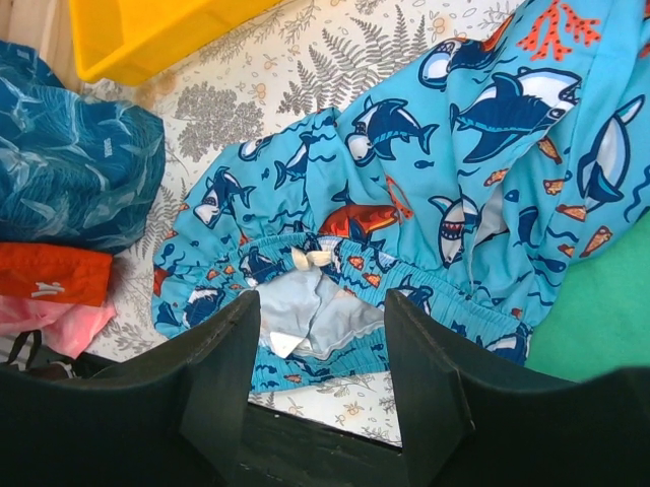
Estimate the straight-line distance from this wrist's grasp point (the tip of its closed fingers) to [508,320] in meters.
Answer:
0.159

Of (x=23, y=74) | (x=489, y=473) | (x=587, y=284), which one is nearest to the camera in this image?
(x=489, y=473)

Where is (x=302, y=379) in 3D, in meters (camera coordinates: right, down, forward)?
(-0.021, 0.120, 0.362)

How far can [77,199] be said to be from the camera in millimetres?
404

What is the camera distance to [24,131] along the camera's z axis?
16.79 inches

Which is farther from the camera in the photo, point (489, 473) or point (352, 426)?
point (352, 426)

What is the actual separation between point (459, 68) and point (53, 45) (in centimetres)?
51.3

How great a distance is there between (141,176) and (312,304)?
0.829 ft

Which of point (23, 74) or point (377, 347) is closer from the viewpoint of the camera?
point (377, 347)

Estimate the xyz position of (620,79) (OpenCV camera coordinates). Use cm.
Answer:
(16.3, -9.3, 21.9)

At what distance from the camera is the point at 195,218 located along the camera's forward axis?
14.60 inches

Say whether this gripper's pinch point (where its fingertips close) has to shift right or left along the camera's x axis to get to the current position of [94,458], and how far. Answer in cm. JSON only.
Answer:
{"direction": "left", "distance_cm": 2.8}

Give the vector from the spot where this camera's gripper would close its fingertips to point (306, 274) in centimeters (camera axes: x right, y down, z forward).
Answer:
(-1.6, 0.5, 22.1)

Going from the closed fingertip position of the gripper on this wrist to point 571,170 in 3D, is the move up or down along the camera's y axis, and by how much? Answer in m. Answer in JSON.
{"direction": "up", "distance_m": 0.064}

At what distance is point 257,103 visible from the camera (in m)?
0.413

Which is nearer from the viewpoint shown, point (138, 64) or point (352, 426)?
point (352, 426)

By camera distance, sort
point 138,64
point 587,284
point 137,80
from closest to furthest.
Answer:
point 587,284
point 138,64
point 137,80

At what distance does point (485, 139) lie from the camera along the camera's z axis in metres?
0.242

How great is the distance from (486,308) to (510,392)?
22.4 cm

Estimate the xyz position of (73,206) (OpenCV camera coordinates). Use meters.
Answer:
(-0.258, -0.043, 0.404)

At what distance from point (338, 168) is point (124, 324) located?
0.365 metres

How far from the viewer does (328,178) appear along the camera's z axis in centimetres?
30.6

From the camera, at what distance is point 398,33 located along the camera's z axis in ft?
1.134

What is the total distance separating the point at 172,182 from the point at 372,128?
0.269 meters

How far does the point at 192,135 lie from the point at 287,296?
226 millimetres

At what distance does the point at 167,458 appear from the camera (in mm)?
65

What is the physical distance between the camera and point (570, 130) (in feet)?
0.743
